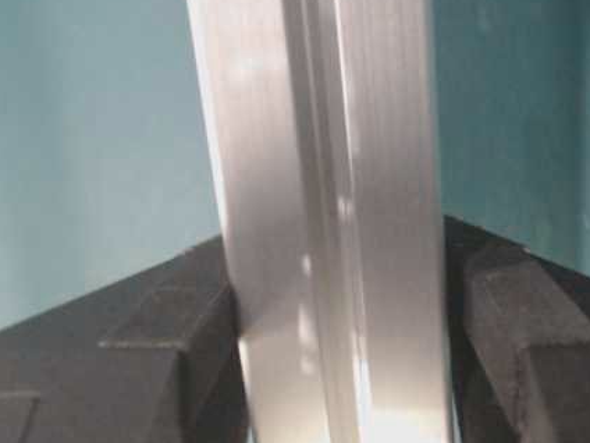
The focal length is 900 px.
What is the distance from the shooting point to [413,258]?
0.12 metres

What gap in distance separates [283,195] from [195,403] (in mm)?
28

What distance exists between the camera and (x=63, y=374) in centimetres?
8.7

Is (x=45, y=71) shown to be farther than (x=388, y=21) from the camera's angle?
Yes

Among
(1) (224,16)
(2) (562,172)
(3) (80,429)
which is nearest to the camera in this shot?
(3) (80,429)

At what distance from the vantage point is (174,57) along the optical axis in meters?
0.21

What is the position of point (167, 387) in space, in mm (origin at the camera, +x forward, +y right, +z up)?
(89, -12, -16)

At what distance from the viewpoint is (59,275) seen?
0.772ft

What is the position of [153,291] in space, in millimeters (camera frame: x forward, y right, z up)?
(111, -17, -9)

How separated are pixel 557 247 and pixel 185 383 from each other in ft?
0.46

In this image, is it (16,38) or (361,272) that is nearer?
(361,272)

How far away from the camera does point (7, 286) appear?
237 mm

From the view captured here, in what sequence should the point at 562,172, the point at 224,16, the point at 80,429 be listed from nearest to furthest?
1. the point at 80,429
2. the point at 224,16
3. the point at 562,172

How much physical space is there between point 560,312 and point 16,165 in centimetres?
15.9

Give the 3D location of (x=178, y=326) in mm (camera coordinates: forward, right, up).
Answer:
(100, -13, -11)

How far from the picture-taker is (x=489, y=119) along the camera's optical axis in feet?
0.67

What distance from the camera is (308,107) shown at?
0.11 m

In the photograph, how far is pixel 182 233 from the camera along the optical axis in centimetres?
22.7

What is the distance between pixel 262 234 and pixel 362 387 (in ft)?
0.09

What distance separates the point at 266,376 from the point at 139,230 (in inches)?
4.44

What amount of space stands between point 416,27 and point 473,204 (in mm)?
113

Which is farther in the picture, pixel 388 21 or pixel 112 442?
pixel 388 21

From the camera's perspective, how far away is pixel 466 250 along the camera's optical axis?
5.02 inches
